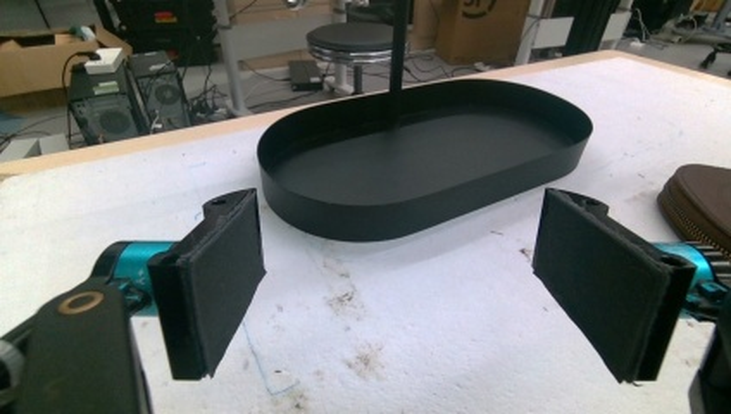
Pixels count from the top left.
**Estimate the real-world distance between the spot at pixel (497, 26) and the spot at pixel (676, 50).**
184.4 cm.

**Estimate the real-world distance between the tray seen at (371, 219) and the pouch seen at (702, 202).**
21.2 cm.

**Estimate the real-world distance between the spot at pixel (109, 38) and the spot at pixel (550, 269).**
246.1 cm.

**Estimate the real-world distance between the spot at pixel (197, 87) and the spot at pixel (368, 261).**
220.1 cm.

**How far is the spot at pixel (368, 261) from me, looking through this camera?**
22.8 cm.

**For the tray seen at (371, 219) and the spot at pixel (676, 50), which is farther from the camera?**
The spot at pixel (676, 50).

